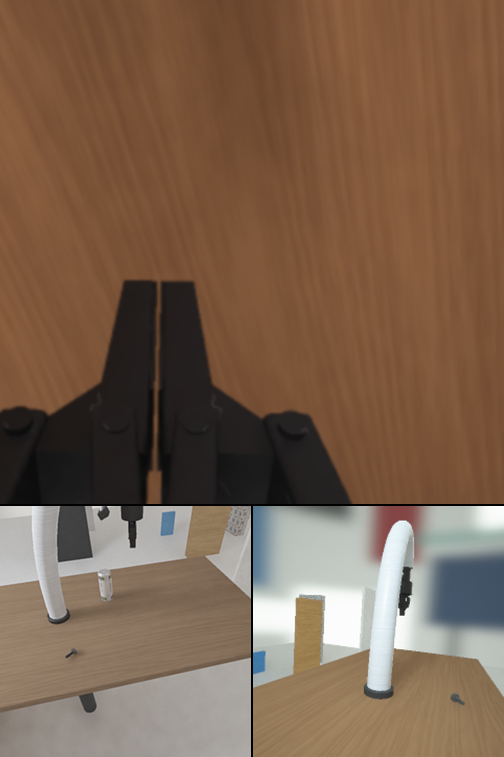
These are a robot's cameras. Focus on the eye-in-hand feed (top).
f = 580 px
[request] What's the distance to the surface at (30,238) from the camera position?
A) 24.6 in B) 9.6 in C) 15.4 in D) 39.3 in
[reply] C
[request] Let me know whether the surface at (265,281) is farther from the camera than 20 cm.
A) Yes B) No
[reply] A
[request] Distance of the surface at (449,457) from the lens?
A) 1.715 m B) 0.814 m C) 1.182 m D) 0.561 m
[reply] D
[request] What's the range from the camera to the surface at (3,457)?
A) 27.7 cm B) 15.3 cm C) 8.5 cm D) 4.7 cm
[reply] C
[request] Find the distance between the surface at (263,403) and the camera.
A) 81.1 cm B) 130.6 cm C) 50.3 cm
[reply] C
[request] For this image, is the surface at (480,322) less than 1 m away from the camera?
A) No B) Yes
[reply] B
